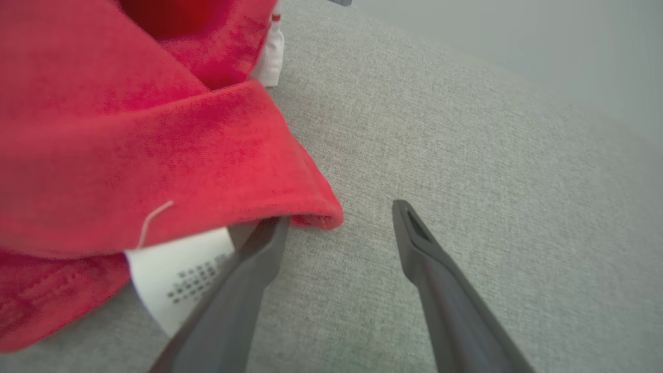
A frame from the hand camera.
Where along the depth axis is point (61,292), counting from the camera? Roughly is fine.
Approximately 8 centimeters.
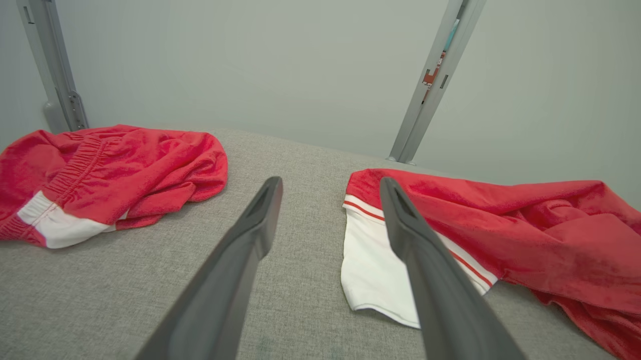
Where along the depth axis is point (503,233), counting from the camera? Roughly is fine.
Approximately 20 centimeters.
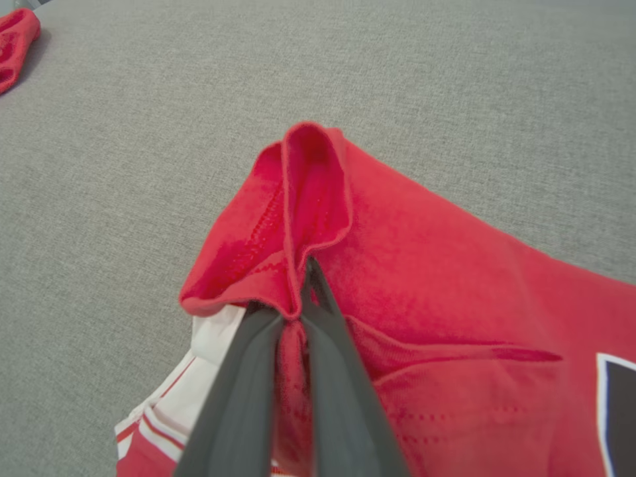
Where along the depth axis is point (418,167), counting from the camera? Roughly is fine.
Approximately 20 centimeters.
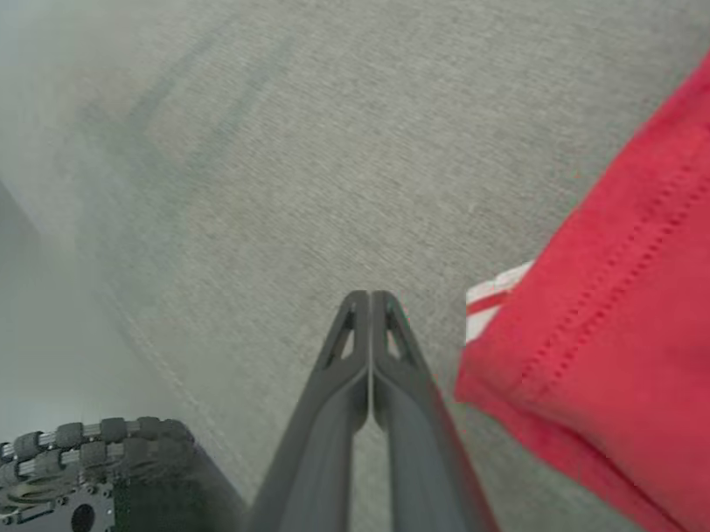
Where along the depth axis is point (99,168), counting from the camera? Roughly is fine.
Approximately 23 centimeters.
